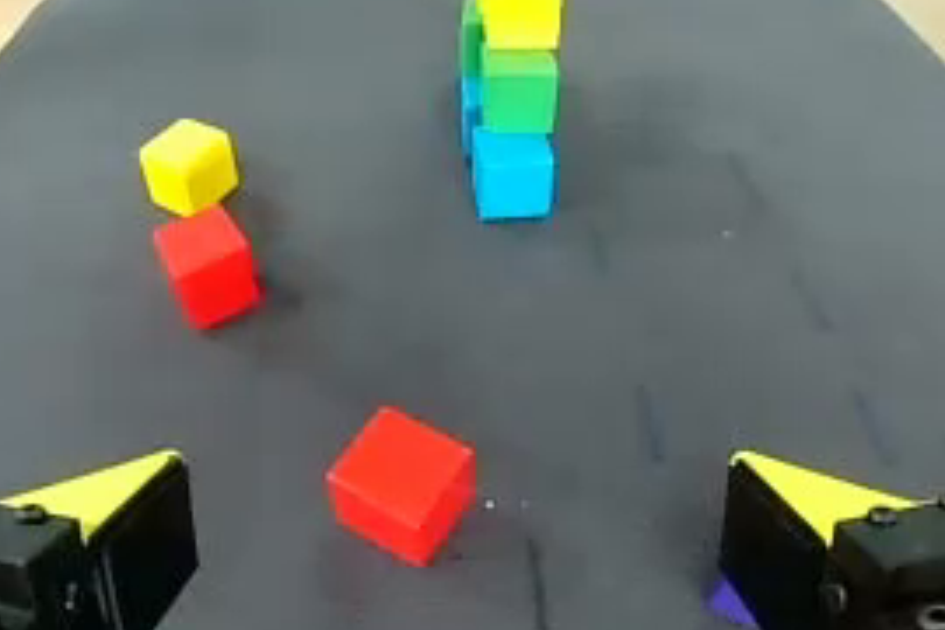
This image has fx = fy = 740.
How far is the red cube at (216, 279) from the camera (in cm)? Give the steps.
Actual size: about 4.1 cm
Edges: (188, 217), (233, 316)
Size in the image = sqrt((233 - 188)^2 + (316 - 217)^2) = 109 px
Distance from the camera = focal length * actual size / size in the image = 740 * 4.1 / 109 = 27.8 cm
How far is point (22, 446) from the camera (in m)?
0.218
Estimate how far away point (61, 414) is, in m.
0.230
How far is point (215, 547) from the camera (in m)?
0.198
